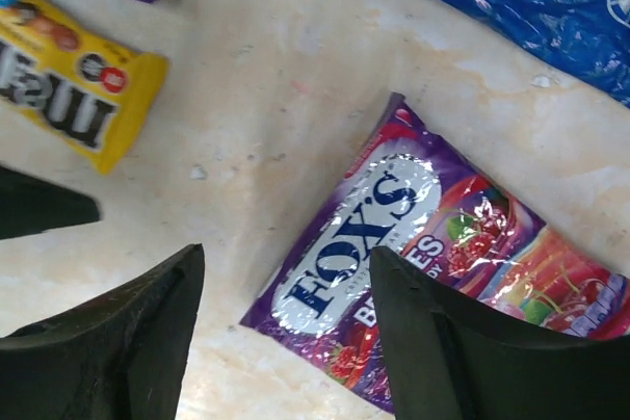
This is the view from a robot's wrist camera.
Query: Suppose the right side of the image were blacked out. Would the part of the blue bag at pixel 557,0 be hidden?
Result: yes
Query: For the longest reach from an image edge to the yellow packet at pixel 87,88, should the arm enter from the right or left edge?
Result: right
